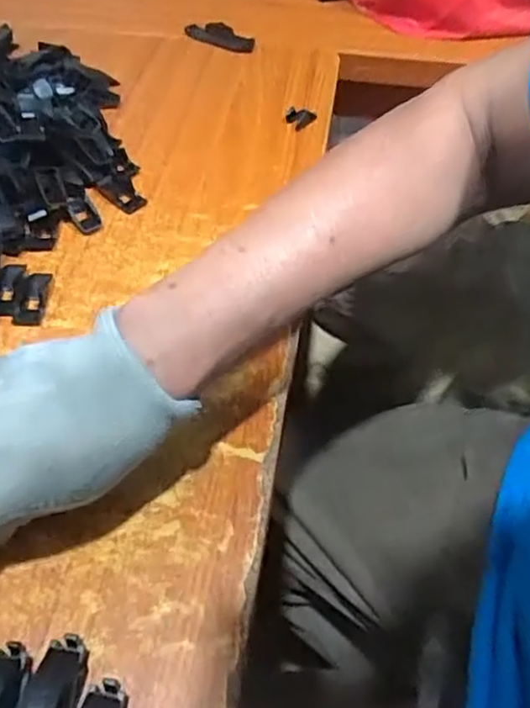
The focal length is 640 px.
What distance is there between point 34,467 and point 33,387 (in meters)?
0.035

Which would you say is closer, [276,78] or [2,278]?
[2,278]

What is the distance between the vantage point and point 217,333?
0.300m

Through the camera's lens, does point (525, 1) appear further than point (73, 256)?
Yes

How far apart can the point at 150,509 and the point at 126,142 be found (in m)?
0.320

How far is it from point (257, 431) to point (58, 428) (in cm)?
12.2

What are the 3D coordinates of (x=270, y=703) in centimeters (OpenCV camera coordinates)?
(0.4, 20.8, 40.8)

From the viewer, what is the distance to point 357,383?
2.052 ft

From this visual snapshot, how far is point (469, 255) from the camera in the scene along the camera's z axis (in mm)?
441

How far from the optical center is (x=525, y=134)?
313 millimetres

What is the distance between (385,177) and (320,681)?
1.034 feet

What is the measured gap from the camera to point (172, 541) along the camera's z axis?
1.084ft

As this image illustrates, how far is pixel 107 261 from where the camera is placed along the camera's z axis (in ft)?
1.461

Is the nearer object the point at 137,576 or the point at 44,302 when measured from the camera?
the point at 137,576

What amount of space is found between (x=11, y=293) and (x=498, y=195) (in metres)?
0.310

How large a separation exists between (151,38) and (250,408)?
47.8cm

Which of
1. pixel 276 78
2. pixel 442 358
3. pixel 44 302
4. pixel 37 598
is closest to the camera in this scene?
pixel 37 598

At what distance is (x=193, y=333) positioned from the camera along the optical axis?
0.297m

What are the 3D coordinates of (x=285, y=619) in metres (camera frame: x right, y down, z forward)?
(0.020, 0.235, 0.598)

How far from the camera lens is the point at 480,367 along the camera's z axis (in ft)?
1.766

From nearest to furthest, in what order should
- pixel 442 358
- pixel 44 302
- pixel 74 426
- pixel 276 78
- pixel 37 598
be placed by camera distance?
pixel 74 426 < pixel 37 598 < pixel 44 302 < pixel 442 358 < pixel 276 78

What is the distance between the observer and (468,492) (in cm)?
44.5

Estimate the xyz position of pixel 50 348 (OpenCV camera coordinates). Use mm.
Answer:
(-98, -3, 299)
